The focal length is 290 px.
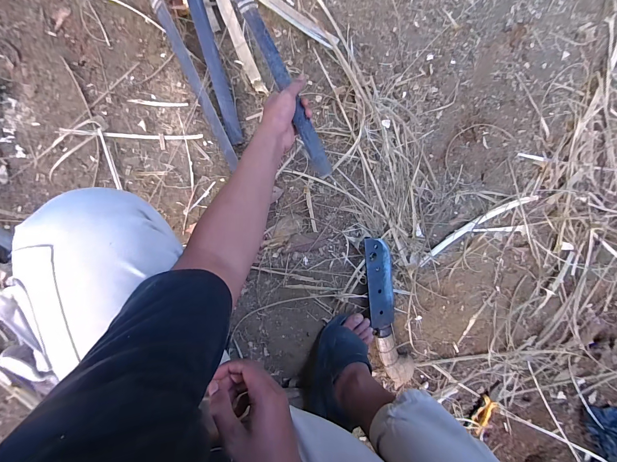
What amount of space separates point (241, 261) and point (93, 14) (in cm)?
65.0

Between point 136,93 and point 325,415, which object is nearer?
point 325,415

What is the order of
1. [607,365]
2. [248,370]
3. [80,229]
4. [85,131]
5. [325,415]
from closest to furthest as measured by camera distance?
1. [80,229]
2. [248,370]
3. [325,415]
4. [85,131]
5. [607,365]

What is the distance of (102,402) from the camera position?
0.154 meters

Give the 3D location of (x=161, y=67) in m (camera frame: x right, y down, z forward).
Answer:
(-0.312, -0.346, 0.622)

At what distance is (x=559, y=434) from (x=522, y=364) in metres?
0.211

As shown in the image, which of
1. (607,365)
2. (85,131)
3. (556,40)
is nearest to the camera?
(85,131)

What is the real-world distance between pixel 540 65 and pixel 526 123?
0.151 meters

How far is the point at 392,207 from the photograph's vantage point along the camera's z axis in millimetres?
674

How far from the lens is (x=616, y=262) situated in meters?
0.773

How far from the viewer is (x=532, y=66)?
28.61 inches

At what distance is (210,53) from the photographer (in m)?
0.595

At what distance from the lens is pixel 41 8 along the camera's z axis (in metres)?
0.594

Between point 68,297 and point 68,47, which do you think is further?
point 68,47

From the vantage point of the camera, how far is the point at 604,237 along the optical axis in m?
0.767

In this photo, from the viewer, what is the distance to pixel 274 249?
0.669 meters

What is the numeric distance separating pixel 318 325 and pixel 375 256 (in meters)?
0.209

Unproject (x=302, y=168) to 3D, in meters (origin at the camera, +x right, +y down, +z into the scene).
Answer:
(-0.015, -0.144, 0.671)

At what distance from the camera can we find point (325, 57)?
66.1cm

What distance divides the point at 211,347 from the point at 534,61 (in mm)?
955

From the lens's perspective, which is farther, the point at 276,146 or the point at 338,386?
the point at 338,386

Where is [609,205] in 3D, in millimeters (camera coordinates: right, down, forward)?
(770, -64, 751)

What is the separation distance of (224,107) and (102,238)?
1.490 feet
